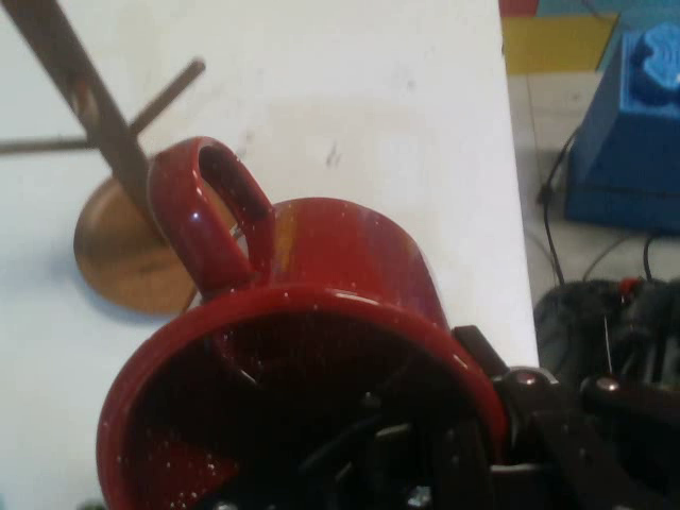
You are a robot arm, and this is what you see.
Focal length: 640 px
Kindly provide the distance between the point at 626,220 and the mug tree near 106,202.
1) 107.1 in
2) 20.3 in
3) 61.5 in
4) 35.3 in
4
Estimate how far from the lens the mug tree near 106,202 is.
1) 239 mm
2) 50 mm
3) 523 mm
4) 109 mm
3
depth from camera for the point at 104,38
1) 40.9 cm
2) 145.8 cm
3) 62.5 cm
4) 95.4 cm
3
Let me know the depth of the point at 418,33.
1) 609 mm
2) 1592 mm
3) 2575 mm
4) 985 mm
1
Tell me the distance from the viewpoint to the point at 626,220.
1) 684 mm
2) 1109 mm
2
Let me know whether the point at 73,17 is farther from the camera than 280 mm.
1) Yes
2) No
1
